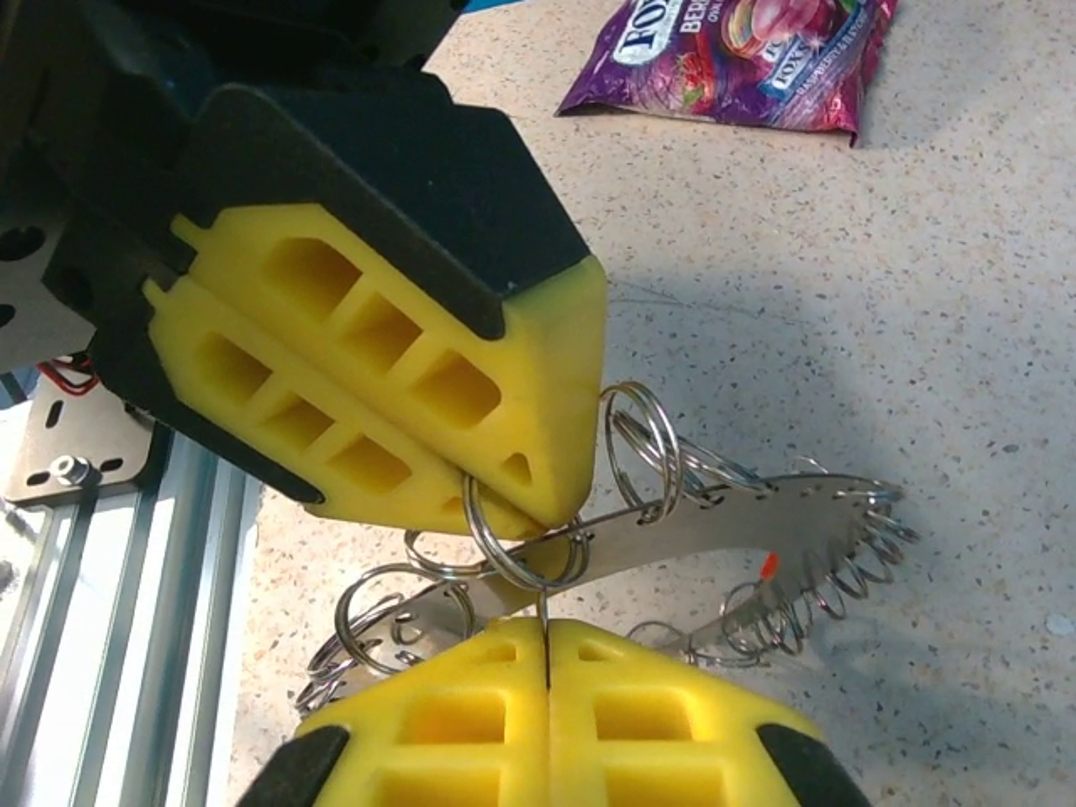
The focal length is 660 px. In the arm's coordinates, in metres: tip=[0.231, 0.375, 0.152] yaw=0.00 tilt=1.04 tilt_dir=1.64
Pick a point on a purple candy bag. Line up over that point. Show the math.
Purple candy bag: at (745, 63)
Going straight down, the gripper lands at: (602, 754)
Gap right in the image ≈ 0.096 m
Gap up in the image ≈ 0.322 m
Image right, in the arm's axes = (cos(yaw), sin(yaw)) = (cos(0.00), sin(0.00)) = (1.000, 0.000)
Image up, in the arm's axes = (-sin(yaw), cos(yaw)) = (0.000, 1.000)
Move = gap right * image right + gap up * image up = 0.096 * (1.000, 0.000) + 0.322 * (0.000, 1.000) = (0.096, 0.322) m
Goal = tip + move = (0.231, 0.375) + (0.096, 0.322) = (0.327, 0.697) m
Length of the move = sqrt(0.096^2 + 0.322^2) = 0.336 m
Lined up before moving (within 0.02 m)? 0.336 >= 0.02, so no
